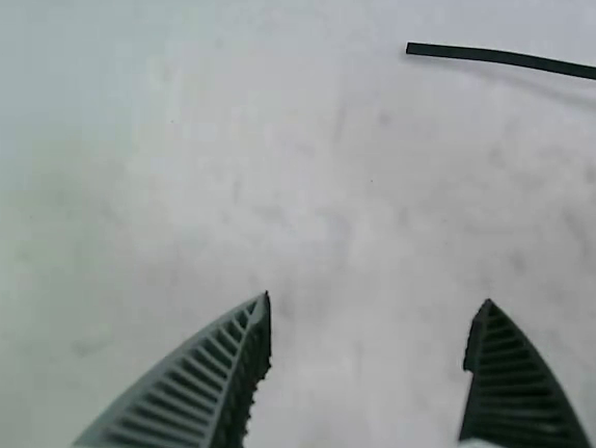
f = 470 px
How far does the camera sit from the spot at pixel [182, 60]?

18.3 cm

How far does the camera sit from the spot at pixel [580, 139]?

16.8 cm

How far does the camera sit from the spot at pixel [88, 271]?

17.1 cm

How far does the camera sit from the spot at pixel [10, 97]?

18.5 cm

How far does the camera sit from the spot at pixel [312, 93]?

17.7 cm

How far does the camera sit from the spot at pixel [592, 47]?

17.3 cm

